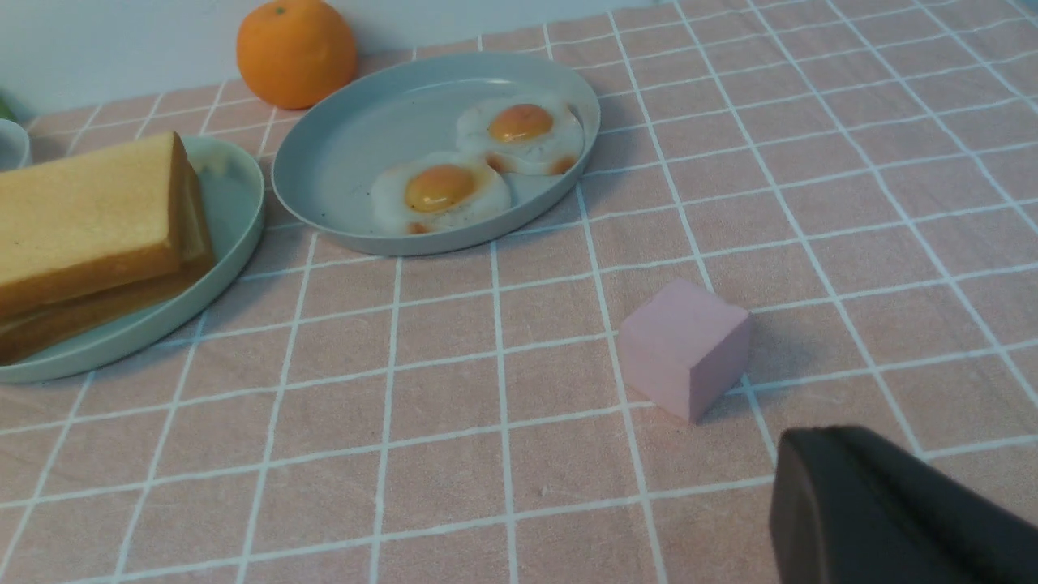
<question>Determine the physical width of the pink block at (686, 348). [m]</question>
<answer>0.049 m</answer>
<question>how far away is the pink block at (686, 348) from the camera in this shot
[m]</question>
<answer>0.258 m</answer>
